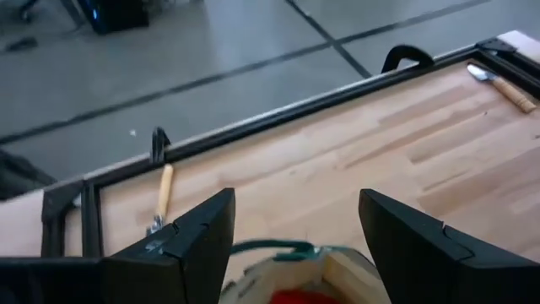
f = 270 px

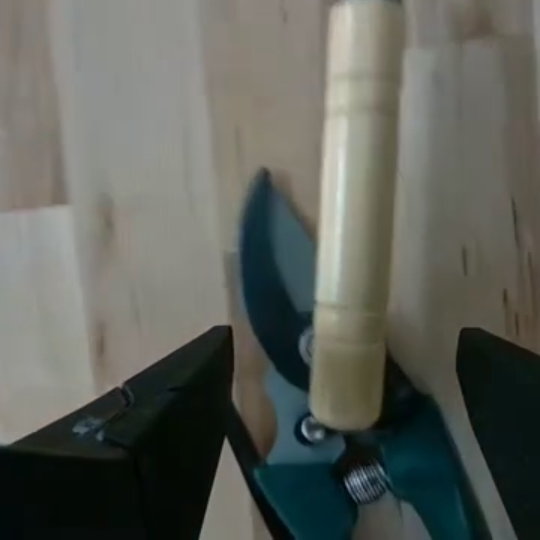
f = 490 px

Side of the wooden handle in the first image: left.
